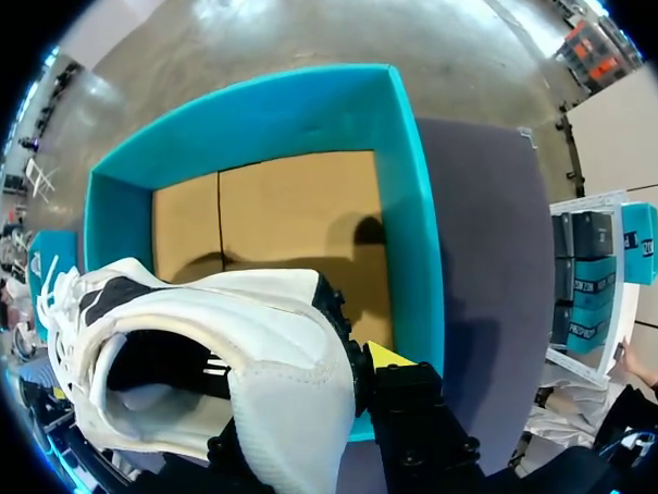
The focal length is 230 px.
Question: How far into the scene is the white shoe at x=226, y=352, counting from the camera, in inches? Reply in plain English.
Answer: The camera sees the white shoe at x=226, y=352 at a depth of 2.2 in.

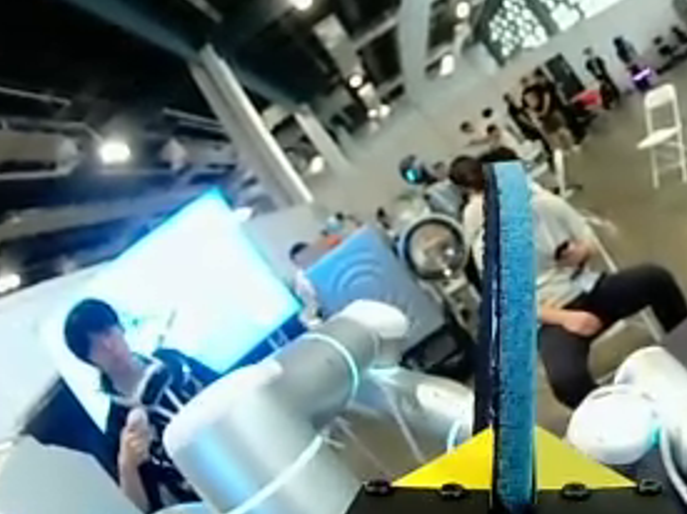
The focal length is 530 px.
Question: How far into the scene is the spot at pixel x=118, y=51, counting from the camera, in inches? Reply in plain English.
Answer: The camera sees the spot at pixel x=118, y=51 at a depth of 214.8 in.

